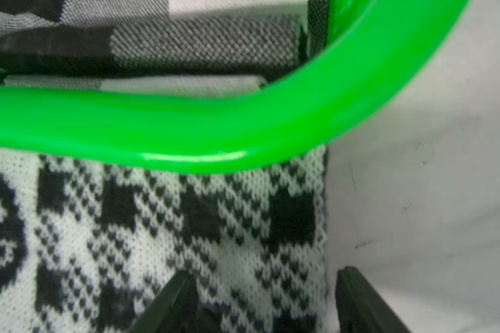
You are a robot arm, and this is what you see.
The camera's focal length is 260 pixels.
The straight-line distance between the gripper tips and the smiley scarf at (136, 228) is 0.060 m.
